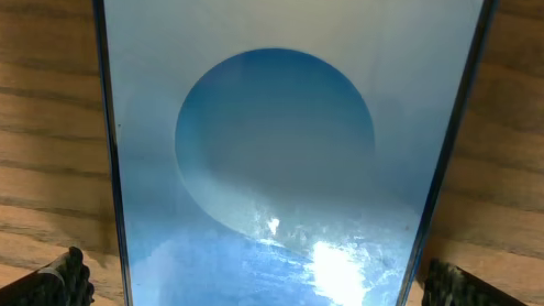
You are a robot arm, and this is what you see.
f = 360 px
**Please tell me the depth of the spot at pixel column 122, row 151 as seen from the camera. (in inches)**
3.2

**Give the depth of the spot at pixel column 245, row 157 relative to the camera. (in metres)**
0.082

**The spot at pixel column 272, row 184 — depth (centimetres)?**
8.4

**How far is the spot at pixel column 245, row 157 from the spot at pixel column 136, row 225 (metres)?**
0.034

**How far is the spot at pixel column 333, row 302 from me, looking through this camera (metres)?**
0.099

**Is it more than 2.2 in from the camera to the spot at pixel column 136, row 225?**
Yes

